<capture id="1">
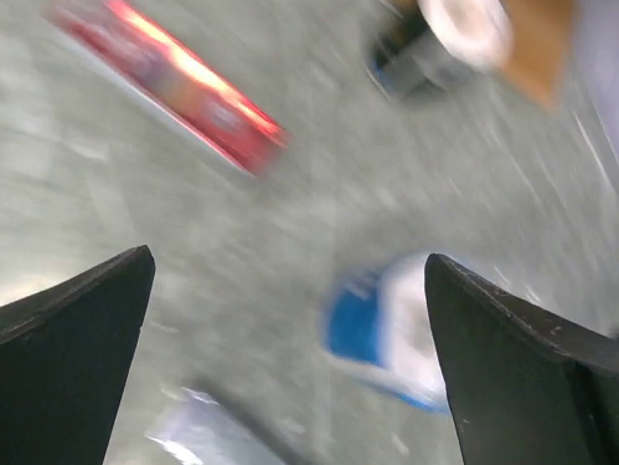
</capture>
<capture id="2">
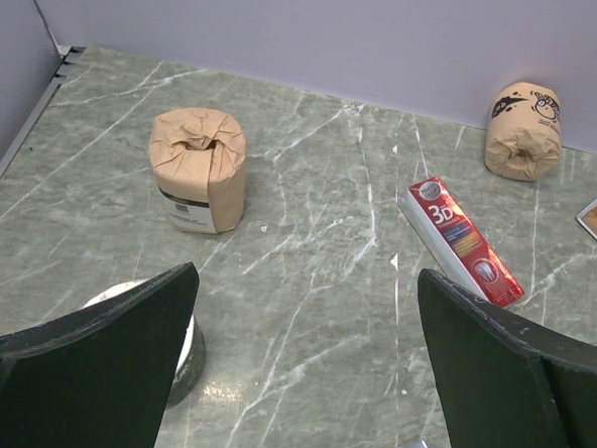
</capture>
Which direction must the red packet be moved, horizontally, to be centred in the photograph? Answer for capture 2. left
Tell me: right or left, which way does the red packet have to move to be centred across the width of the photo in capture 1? right
